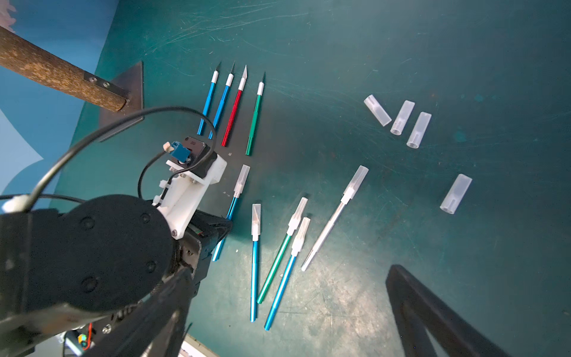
(1) how much further forward from the gripper tips to the translucent whitish plastic cap @ (459, 189)
Solution: 0.124 m ahead.
(2) How far do the fingertips need to slide left or right to match up with the translucent whitish plastic cap @ (459, 189)?
Solution: 0.187 m right or so.
